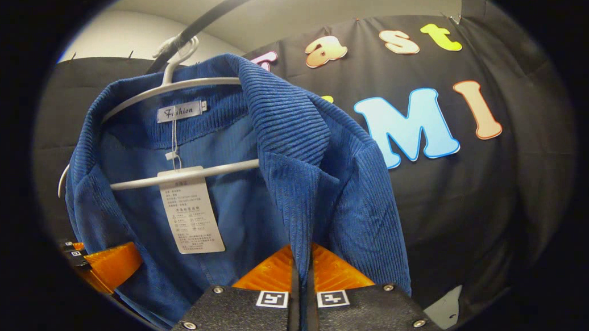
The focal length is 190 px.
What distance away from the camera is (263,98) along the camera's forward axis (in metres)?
0.12

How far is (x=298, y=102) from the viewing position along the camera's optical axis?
0.14m

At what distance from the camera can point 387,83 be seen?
676 mm

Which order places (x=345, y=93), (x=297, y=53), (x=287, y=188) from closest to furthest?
1. (x=287, y=188)
2. (x=345, y=93)
3. (x=297, y=53)

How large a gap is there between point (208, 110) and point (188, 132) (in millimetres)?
31

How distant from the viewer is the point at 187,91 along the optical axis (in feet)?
0.48

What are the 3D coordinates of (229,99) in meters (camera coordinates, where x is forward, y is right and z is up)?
(0.158, -0.063, 0.072)

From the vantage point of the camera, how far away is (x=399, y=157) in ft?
2.04

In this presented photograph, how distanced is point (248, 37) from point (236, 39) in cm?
18.5

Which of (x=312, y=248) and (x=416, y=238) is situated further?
(x=416, y=238)

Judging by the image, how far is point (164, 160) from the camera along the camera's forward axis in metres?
0.14

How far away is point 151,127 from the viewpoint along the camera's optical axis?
0.14 m

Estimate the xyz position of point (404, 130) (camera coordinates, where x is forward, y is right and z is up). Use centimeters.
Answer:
(62.5, 44.2, 15.6)

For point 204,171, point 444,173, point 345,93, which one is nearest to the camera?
point 204,171

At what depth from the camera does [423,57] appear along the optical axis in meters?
0.58

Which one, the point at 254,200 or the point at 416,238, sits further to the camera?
the point at 416,238

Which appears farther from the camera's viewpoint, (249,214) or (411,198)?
(411,198)

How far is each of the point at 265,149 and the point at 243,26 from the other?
2777mm

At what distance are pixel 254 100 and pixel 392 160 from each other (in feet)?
2.18

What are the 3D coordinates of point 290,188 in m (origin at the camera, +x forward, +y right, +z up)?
(0.118, -0.003, -0.017)

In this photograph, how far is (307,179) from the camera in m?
0.12

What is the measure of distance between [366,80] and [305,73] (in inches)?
13.93

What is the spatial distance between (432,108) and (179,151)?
84.7cm
